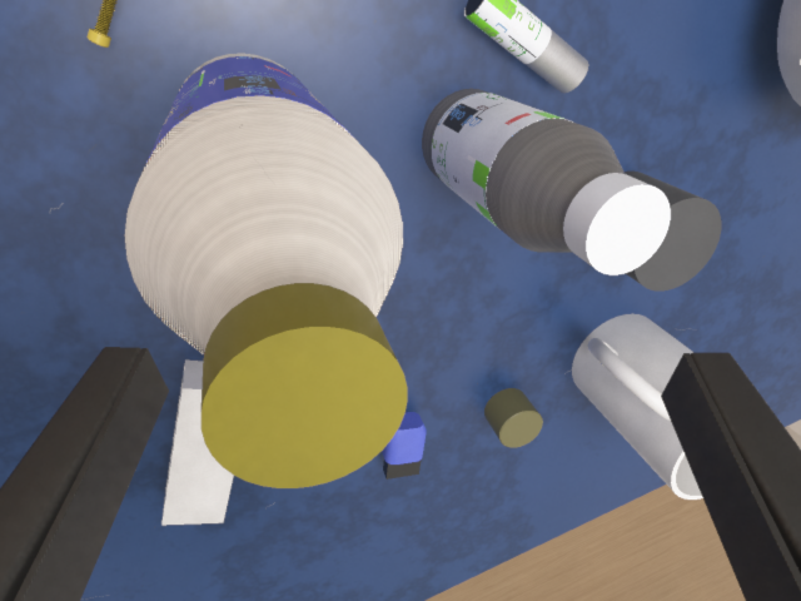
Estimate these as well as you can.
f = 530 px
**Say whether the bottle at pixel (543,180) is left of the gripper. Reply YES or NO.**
NO

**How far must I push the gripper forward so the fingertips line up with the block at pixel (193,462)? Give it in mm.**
The block at pixel (193,462) is 88 mm ahead.

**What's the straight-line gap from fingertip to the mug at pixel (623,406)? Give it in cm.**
I'd put it at 27.6 cm.

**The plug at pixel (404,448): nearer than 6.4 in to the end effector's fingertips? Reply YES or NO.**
NO

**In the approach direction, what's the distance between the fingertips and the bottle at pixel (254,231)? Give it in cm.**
The bottle at pixel (254,231) is 1.4 cm ahead.

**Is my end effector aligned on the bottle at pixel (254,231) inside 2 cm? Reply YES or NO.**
NO

